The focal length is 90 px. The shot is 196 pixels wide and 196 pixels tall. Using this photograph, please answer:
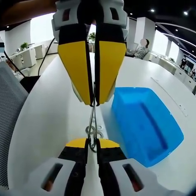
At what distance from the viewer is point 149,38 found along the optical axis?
9.285ft

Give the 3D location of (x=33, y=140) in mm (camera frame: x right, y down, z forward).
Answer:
(-126, 84, 120)

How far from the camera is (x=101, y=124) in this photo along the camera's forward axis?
17.4 cm

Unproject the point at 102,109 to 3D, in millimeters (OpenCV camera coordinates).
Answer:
(11, 28, 208)

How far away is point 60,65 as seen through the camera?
1.381ft

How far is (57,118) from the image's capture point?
172 millimetres

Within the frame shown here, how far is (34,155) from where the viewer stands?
9.7 centimetres

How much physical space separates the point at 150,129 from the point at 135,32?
183.93 inches

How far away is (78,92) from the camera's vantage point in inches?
2.29

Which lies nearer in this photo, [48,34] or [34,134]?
[34,134]

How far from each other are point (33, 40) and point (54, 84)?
4.644m

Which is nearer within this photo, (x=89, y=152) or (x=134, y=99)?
(x=89, y=152)

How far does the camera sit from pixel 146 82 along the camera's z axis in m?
0.363

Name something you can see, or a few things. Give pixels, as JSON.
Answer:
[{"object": "thin silvery metal tweezers", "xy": [92, 122]}]

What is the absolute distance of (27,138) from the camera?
0.118 meters

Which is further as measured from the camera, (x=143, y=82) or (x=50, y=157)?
(x=143, y=82)

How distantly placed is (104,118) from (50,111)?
0.128 m

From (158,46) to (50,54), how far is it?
19.068 ft
